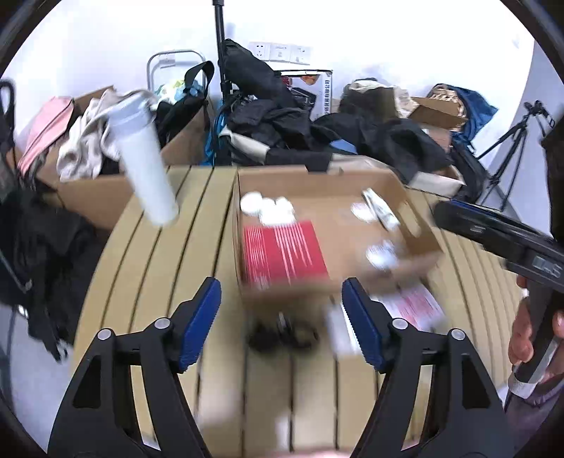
Determine the additional camera distance of the open cardboard box located at x=419, y=242 over the tall white tumbler located at x=144, y=165. In centimeters, please. Roughly is fine.
8 centimetres
The white spray bottle located at x=379, y=208 and the spot at x=311, y=391: which is further from the camera?
The white spray bottle located at x=379, y=208
What's the camera depth reading for the red box located at x=282, y=252 in centimeters? Roughly is fine.
30 centimetres
Tell me how far into the scene the spot at x=251, y=279 sits, measured from the camera. In centimeters, please. Roughly is fine.
27 centimetres
In this image, is the spot at x=323, y=122 over 120 centimetres away from the camera? (yes/no)
No
How far from the red box located at x=282, y=252 is the open cardboard box located at x=419, y=242 in centimeters? Roughly is fine.
25 centimetres
